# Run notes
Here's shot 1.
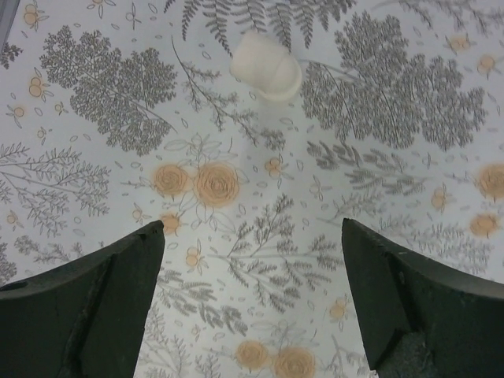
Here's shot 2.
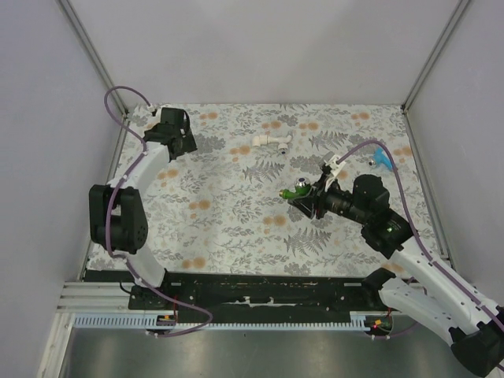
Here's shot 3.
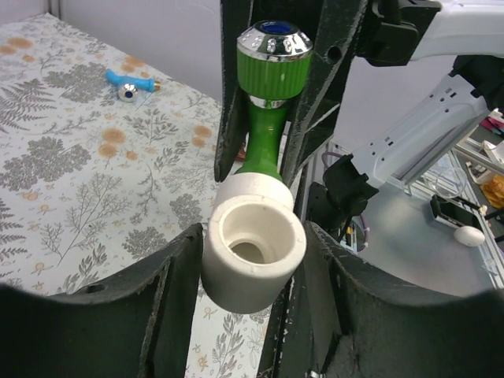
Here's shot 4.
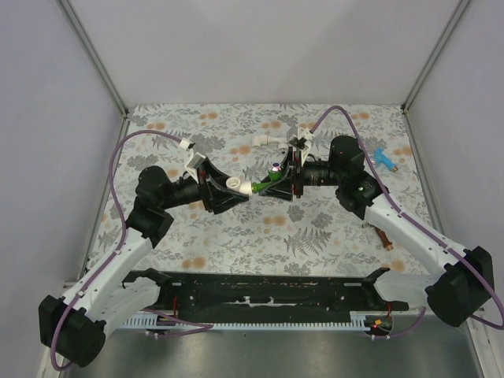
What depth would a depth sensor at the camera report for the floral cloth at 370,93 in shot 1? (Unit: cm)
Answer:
Around 25.7 centimeters.
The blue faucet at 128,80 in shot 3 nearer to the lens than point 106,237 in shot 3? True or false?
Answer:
False
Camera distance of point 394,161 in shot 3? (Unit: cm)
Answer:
The depth is 48.2 centimeters.
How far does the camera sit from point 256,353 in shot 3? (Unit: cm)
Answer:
40.7 centimeters from the camera.
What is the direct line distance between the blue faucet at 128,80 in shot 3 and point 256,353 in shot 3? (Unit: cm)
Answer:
Somewhere around 57.3 centimeters.
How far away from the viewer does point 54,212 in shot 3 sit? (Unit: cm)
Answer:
42.1 centimeters.
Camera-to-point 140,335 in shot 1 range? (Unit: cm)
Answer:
Point 140,335 in shot 1 sits about 12.0 centimeters away.
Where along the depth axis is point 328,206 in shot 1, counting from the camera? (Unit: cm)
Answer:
26.7 centimeters or so.
